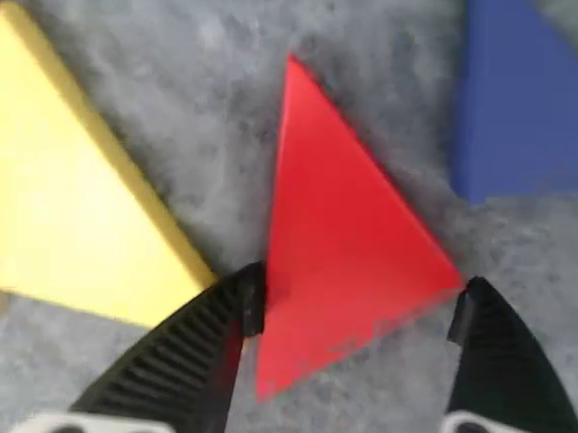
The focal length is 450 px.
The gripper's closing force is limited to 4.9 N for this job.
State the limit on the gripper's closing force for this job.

The closing force is limited to 4.9 N.

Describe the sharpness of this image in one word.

Blurry

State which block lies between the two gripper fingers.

The red triangular block is between the gripper fingers.

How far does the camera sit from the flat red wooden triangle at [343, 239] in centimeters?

about 11.1 cm

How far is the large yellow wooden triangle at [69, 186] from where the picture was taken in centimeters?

about 10.7 cm

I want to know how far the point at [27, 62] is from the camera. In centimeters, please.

about 9.4 cm

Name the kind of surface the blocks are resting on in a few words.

A mottled grey surface

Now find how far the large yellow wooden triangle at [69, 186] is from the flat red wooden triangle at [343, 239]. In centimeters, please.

about 6.5 cm

